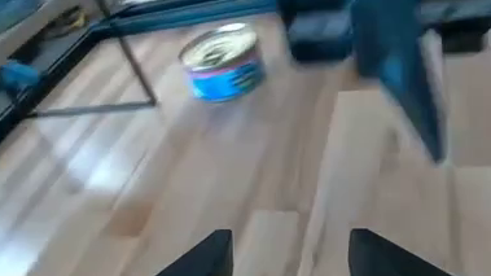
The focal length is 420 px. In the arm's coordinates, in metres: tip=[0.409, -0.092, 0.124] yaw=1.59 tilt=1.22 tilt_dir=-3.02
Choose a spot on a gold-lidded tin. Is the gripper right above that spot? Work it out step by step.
Gold-lidded tin: pixel (222, 56)
Where the gripper would land: below the picture
Offset right in the picture ≈ -0.069 m
Offset up in the picture ≈ 0.323 m
Picture right, in the arm's axes = (cos(yaw), sin(yaw)) = (cos(1.59), sin(1.59)) = (-0.019, 1.000)
Picture up, in the arm's axes = (-sin(yaw), cos(yaw)) = (-1.000, -0.019)
Move = offset right · picture right + offset up · picture up = -0.069 · (-0.019, 1.000) + 0.323 · (-1.000, -0.019) = (-0.322, -0.075) m
New position = tip + move = (0.409, -0.092) + (-0.322, -0.075) = (0.087, -0.167) m
Length of the move = √((-0.322)² + (-0.075)²) = 0.331 m
Lined up (within 0.02 m)? 0.331 ≥ 0.02, so no
